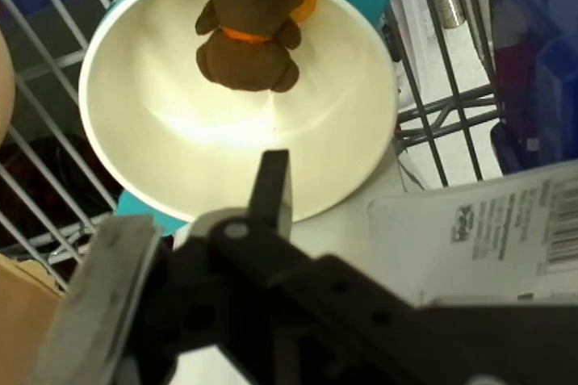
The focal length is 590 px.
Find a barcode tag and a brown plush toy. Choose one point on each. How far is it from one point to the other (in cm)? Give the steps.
Barcode tag: at (505, 240), depth ≈ 16.6 cm
Brown plush toy: at (243, 58), depth ≈ 25.0 cm
Gap in the image plane ≈ 10.6 cm
Depth gap = 25.0 − 16.6 = 8.4 cm
Distance = √(gap in the image plane² + depth gap²) = √(10.6² + 8.4²) = 13.5 cm
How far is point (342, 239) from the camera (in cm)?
25.3
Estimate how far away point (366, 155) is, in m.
0.26
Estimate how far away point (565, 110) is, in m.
0.15
